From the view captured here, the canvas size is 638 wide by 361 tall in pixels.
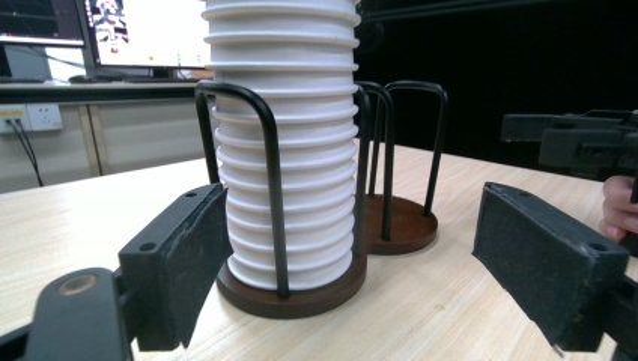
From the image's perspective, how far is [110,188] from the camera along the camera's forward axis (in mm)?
397

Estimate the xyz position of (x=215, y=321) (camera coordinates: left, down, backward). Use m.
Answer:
(0.060, 0.081, -0.187)

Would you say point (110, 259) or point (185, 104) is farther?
point (185, 104)

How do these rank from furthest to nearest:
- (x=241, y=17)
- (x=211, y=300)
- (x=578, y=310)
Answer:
(x=211, y=300) > (x=241, y=17) > (x=578, y=310)

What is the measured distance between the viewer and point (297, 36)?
15.0 centimetres

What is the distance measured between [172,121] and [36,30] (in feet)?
2.065

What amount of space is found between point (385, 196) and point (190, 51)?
1.820 meters

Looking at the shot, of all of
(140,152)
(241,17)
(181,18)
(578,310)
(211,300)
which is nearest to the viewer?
(578,310)

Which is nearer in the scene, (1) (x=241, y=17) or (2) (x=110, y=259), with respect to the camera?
(1) (x=241, y=17)

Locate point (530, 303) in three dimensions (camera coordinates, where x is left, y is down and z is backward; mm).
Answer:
(-51, 29, -78)

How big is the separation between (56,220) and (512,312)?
0.388m

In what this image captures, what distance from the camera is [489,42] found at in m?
0.906

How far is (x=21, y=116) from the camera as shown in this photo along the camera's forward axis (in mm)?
1099

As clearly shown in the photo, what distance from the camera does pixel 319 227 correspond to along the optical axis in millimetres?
188

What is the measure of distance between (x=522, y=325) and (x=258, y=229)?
162 millimetres

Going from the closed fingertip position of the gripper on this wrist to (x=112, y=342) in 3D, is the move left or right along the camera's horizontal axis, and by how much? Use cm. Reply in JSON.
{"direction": "left", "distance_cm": 3.8}

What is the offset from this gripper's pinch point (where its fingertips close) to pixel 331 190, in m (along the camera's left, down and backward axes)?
(0.002, -0.002, -0.073)

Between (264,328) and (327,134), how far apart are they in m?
0.114

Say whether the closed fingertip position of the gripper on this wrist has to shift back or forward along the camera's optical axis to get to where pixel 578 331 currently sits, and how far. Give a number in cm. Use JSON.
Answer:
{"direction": "back", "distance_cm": 4.8}

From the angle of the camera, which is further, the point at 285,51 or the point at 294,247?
the point at 294,247

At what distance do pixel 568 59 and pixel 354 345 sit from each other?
86.8 centimetres

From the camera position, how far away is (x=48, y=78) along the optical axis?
4.777 ft

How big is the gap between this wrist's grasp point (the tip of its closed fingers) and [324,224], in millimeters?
77

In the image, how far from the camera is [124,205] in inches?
13.75

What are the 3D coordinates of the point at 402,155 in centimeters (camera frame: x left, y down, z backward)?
(-14.3, -4.3, -56.1)

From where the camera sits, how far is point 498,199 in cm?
9.1

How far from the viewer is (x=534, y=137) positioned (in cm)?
28.9
